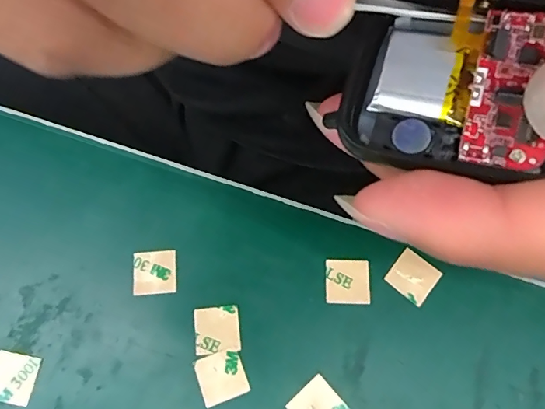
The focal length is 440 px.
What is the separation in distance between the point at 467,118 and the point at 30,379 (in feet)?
0.50

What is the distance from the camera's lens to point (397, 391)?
0.481 ft

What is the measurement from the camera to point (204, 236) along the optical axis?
0.534 ft

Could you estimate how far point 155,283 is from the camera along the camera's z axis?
0.514 ft

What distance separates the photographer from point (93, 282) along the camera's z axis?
0.16m

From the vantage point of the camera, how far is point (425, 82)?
0.288 ft

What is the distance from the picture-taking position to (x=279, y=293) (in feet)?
0.51

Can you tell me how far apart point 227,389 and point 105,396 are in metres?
0.04

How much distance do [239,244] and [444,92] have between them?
9.6 cm

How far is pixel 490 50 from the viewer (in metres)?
0.08

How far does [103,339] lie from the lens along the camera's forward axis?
151 mm

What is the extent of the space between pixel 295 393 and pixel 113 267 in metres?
0.08

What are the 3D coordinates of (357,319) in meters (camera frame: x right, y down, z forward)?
(0.029, 0.040, 0.153)

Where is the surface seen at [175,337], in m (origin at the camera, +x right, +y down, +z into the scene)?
(-0.033, 0.046, 0.151)

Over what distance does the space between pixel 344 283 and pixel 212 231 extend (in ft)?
0.17

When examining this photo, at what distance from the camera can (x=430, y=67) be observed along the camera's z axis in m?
0.09

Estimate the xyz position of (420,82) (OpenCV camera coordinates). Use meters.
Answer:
(0.030, -0.024, 0.088)

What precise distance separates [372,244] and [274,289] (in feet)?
0.13
